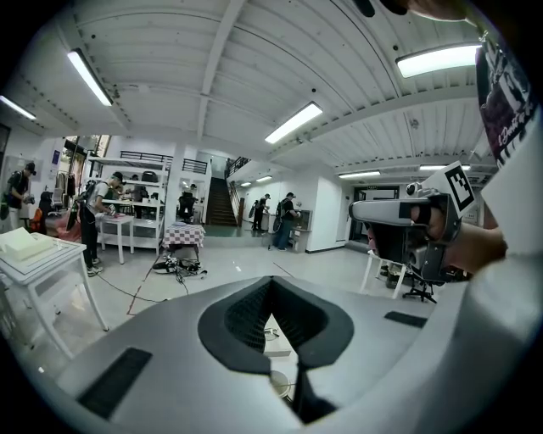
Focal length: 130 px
Q1. what is distance of the surface at column 267, row 147 to the camera
Round it.
A1. Roughly 3.3 meters.

Q2. So how far away from us is the surface at column 214, row 165 in this picture? Round it.
A2. 6.1 meters or so.

Q3. Could you estimate how far the surface at column 238, row 252 is from the camera? Round it.
A3. 3.2 meters, roughly.

Q4. Please tell me the depth of the surface at column 252, row 196 as seen from the camera. Round it.
A4. Somewhere near 6.4 meters.

Q5. how far away is the surface at column 159, row 171 from the camera in this shot
Round it.
A5. Depth: 2.2 meters.

